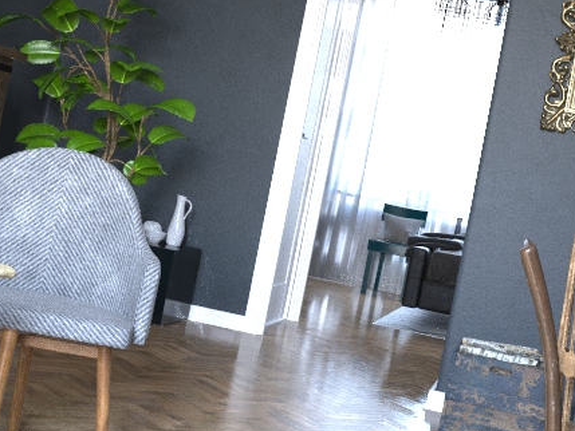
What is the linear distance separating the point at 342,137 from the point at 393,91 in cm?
63

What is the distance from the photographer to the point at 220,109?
649 cm

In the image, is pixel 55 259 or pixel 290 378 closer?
pixel 55 259

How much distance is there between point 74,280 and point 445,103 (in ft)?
25.4

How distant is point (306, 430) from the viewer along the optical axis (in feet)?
13.7

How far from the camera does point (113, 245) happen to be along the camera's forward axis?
3.30 m

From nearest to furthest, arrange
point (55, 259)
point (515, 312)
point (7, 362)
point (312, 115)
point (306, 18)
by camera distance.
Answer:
point (7, 362), point (55, 259), point (515, 312), point (306, 18), point (312, 115)

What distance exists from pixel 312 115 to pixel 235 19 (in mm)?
835

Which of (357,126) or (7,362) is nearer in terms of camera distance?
(7,362)

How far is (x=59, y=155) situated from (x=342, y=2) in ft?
13.3

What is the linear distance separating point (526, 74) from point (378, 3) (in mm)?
6015

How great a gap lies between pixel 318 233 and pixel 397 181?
88 cm

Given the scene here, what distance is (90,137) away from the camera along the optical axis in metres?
5.35

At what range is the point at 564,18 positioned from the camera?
16.3 feet

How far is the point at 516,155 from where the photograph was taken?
5.02 meters

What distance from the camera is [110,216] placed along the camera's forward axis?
3.32 meters

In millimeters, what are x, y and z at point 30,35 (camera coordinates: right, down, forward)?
(-1362, -958, 6328)

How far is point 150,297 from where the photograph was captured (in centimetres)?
308

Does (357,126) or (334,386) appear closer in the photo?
(334,386)

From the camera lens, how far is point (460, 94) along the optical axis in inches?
421

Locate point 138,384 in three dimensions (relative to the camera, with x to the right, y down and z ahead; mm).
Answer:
(-542, 618, 4428)

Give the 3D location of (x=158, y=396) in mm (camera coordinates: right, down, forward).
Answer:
(-453, 640, 4281)

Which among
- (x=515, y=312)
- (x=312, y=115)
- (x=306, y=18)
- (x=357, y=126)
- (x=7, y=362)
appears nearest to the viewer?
(x=7, y=362)
